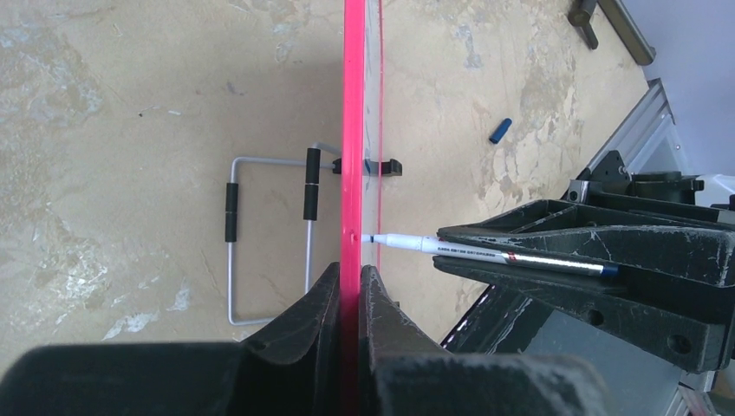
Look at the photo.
Judging by depth only, is point (115, 138) nearer to the viewer than point (689, 90)? (yes/no) yes
Kindly provide the distance between point (65, 29) and point (689, 90). Use cm. No need to be exact. Just the number. 88
Point (666, 113) is how far from the camera? Use cm. No need to be exact. Just the number. 69
For this image, determine the depth of point (65, 29). Use cm. No need to be exact. Just the number. 28
Depth of point (713, 240) from the viewer? Use cm. No need to be exact. Just the number. 14
Point (543, 100) nearer to the lens than point (34, 169)? (yes/no) no
